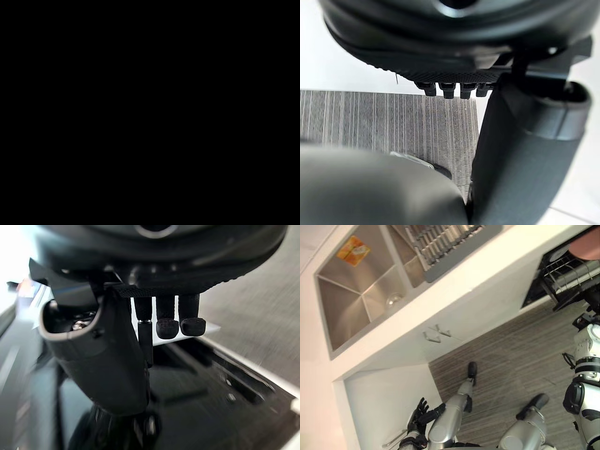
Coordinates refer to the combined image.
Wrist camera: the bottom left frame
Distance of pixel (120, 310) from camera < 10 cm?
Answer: Yes.
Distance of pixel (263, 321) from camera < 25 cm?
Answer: No.
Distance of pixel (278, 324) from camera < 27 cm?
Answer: No.
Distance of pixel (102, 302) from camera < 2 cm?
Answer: No.
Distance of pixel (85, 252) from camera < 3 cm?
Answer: No.
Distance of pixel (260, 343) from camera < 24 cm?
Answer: No.
